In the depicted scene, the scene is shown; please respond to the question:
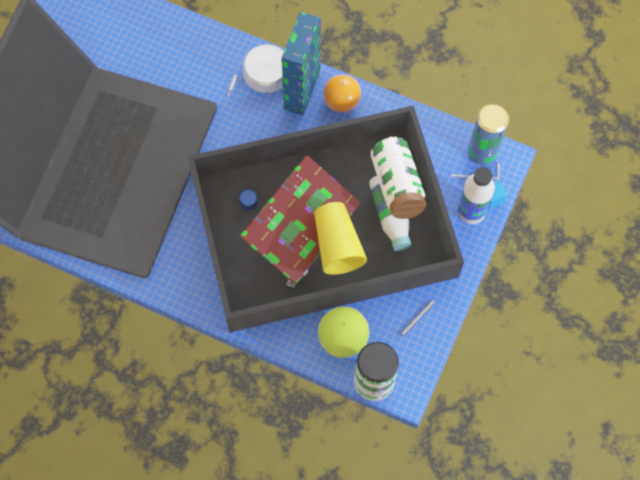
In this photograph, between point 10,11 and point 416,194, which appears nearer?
point 416,194

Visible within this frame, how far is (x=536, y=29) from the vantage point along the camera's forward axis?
3.063m

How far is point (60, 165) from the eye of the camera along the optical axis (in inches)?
79.69

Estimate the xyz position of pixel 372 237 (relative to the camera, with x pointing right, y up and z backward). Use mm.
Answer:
(90, 4, -1987)

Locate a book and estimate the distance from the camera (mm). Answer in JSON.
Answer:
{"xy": [295, 219], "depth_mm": 1920}

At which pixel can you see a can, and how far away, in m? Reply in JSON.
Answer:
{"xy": [263, 68], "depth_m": 2.073}

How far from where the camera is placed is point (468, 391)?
8.841 feet

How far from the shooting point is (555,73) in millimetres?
3014

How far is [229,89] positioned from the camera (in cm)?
208.9

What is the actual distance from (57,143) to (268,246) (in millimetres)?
435

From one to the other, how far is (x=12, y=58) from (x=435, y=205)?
749mm

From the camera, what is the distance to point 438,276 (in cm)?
193.0

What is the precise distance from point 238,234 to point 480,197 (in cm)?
41.8

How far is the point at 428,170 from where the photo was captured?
1.962m

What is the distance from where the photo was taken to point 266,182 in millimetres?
2025

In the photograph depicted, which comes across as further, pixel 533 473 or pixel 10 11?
pixel 10 11

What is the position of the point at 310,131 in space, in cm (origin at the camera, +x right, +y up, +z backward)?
(-1.6, 18.6, -198.2)

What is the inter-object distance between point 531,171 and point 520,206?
4.02 inches

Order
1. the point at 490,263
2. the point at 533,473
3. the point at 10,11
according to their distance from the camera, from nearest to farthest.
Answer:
the point at 533,473
the point at 490,263
the point at 10,11
